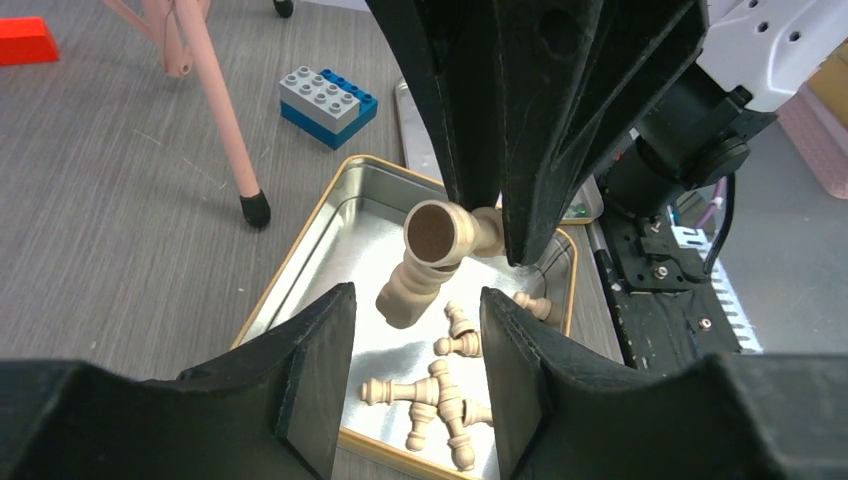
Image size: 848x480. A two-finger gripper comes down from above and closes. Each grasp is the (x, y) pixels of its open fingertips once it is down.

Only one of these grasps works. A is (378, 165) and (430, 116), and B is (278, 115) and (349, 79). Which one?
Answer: B

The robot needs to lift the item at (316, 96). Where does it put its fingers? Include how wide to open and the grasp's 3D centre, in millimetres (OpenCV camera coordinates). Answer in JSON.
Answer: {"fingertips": [[299, 131], [366, 89]], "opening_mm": 87, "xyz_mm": [-83, -123, 401]}

